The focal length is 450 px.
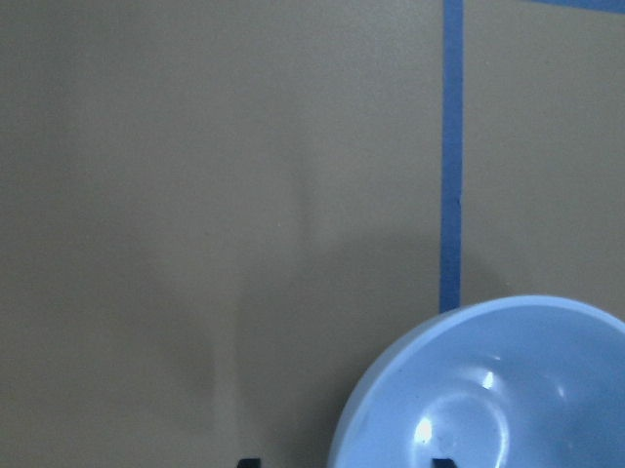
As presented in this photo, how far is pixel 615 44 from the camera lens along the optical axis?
0.765 ft

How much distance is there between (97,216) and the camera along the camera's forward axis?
187mm

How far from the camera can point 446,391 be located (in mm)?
195

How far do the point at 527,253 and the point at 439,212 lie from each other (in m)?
0.049

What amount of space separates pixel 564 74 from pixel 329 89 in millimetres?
122

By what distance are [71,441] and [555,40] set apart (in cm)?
28.8

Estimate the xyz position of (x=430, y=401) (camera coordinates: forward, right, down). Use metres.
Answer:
(0.193, 0.050, 0.071)

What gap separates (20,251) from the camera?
181mm

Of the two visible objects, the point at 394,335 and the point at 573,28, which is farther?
the point at 573,28

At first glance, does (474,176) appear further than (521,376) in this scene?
Yes

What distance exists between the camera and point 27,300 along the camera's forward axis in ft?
0.594

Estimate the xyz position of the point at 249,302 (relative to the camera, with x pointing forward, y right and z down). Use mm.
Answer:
(196, -27, 29)

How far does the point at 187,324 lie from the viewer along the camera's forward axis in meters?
0.191

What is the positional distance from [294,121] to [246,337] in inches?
3.84

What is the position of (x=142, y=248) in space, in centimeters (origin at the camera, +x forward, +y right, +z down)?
(18.9, -7.1, 0.5)

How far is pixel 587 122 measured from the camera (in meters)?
0.228

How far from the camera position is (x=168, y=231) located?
19.1cm

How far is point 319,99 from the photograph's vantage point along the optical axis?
20.5 centimetres

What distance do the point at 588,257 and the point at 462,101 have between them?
100 millimetres

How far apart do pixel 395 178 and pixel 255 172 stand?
0.065m

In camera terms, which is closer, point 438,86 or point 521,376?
point 521,376
